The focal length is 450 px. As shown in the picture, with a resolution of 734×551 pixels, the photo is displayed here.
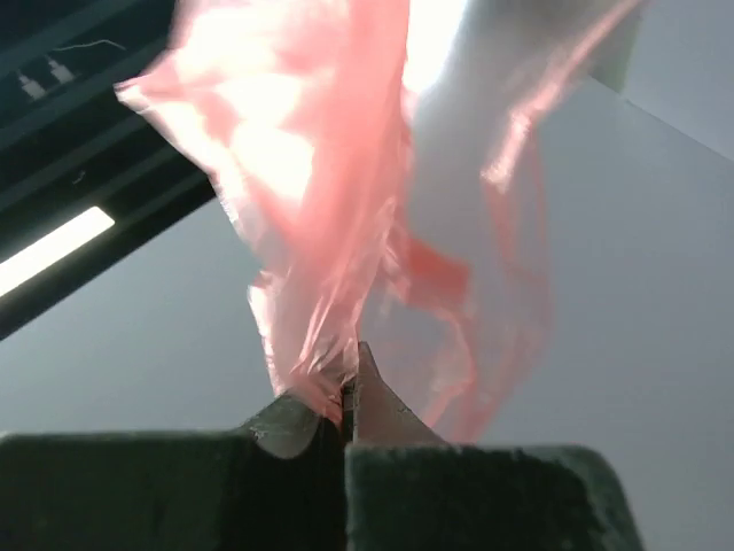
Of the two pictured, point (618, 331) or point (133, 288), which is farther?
point (133, 288)

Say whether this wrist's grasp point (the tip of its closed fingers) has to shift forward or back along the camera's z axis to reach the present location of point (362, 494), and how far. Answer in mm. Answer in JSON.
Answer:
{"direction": "back", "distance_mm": 116}

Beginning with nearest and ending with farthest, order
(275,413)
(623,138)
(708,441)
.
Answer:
1. (275,413)
2. (708,441)
3. (623,138)

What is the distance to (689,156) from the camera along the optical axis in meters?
0.655

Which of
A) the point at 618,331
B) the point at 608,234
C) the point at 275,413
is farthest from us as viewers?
the point at 608,234

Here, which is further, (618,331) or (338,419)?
(618,331)

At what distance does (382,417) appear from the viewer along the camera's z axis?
3.41 inches

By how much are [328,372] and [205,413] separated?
1.646 ft

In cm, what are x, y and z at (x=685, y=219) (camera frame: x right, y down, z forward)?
(42.9, -8.2, 61.0)

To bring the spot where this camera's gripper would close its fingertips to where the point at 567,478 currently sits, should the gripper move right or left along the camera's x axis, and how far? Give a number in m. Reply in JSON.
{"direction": "right", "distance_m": 0.022}

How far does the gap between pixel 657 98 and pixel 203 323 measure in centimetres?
75.0

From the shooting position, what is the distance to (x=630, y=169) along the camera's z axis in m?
0.661

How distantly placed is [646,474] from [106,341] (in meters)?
0.696

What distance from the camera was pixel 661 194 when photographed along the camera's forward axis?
63.4cm

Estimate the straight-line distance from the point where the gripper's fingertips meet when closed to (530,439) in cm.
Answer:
42.9

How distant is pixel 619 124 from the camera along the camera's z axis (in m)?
0.705

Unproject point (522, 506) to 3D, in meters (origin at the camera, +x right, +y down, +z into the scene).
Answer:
(0.010, 0.016, 0.031)

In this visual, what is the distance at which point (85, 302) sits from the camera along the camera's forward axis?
654 millimetres

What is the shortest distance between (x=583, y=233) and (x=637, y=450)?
0.288 metres

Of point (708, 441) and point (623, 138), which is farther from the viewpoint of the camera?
point (623, 138)

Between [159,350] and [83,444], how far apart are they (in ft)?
2.075

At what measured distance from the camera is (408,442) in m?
0.076

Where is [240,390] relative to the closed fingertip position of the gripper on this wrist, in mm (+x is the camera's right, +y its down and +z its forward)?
(-160, 115, 410)

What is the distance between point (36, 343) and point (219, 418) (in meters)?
0.321

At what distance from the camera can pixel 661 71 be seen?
0.654m

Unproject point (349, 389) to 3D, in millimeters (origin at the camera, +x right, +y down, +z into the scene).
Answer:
(-6, 25, 103)

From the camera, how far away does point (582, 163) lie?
0.681 metres
